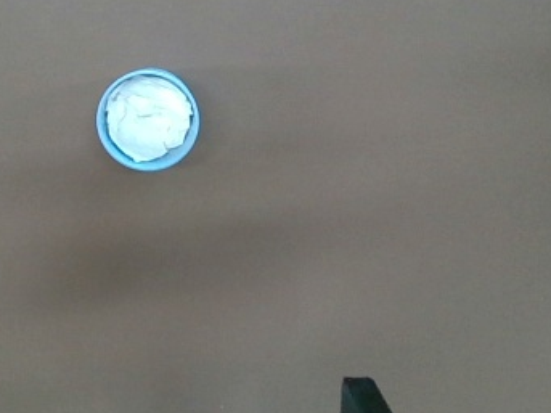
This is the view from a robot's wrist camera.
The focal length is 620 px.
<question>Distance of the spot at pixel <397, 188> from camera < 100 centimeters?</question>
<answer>Yes.</answer>
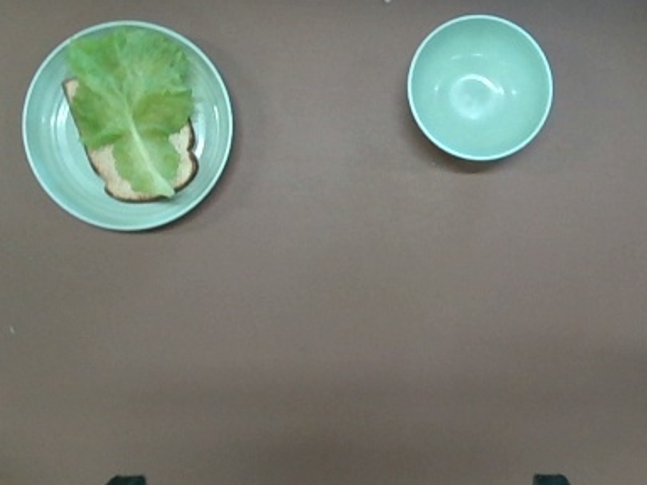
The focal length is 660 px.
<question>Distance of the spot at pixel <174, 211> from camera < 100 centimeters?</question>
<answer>Yes.</answer>
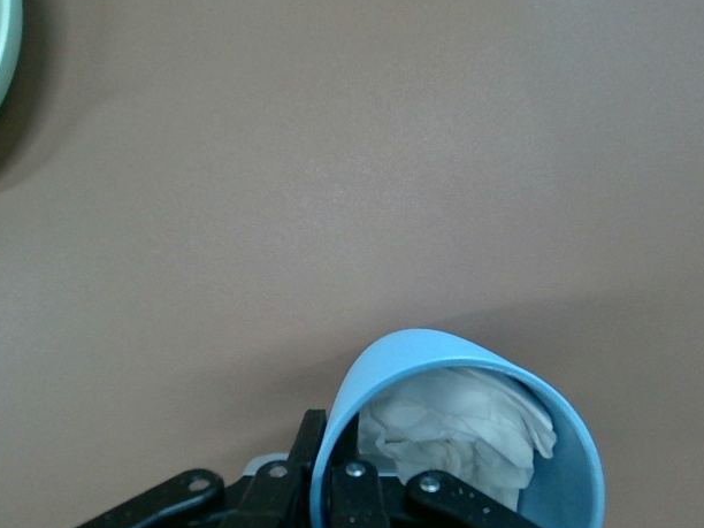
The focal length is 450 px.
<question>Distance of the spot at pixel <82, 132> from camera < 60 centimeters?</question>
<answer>Yes.</answer>
